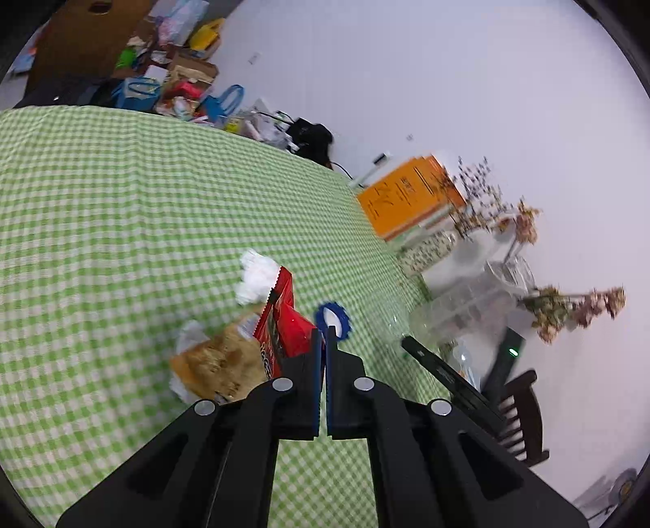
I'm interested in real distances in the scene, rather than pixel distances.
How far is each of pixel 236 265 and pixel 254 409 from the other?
0.21m

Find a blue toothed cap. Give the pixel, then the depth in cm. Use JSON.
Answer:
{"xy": [333, 319], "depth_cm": 31.1}

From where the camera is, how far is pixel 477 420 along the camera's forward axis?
0.591 feet

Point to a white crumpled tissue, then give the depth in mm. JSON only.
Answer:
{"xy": [258, 276], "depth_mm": 244}

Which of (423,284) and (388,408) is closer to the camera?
(388,408)

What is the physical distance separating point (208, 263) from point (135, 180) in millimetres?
129

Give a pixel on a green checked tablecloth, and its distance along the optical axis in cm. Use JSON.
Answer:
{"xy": [122, 203], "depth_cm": 17.9}

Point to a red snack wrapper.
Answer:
(284, 325)

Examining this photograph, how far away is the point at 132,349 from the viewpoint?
0.14 m

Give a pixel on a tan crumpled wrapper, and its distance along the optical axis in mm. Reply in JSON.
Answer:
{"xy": [219, 366], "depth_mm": 178}

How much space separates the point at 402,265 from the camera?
2.096 feet

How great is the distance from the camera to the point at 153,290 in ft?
0.57

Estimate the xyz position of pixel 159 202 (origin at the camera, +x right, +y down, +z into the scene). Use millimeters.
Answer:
(-171, -75, 215)

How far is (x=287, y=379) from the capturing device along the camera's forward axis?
0.08m

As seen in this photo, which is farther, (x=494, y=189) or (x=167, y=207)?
(x=494, y=189)

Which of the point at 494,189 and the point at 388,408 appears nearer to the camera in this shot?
the point at 388,408

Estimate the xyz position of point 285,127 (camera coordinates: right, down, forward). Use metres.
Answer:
(-0.135, -0.550, 0.821)

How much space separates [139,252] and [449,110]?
874 mm

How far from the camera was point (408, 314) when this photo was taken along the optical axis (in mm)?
534

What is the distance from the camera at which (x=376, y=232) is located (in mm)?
659

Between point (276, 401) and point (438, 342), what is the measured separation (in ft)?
1.77

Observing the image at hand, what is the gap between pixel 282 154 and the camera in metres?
0.49
